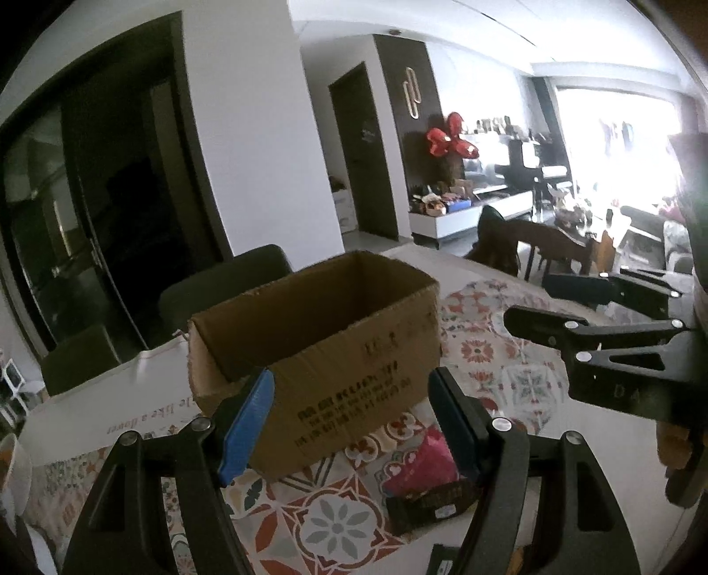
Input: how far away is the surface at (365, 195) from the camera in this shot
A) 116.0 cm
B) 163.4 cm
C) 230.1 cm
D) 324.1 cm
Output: D)
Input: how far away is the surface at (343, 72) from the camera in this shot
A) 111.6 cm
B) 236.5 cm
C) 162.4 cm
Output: B)
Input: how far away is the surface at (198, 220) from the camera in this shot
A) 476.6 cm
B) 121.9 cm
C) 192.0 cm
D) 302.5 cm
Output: B)
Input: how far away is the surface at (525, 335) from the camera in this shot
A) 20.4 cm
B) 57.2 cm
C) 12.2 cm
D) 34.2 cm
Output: C)
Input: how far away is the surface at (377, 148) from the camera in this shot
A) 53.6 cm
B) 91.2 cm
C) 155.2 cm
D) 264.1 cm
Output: D)
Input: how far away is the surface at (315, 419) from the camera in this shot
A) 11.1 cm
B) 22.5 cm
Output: B)
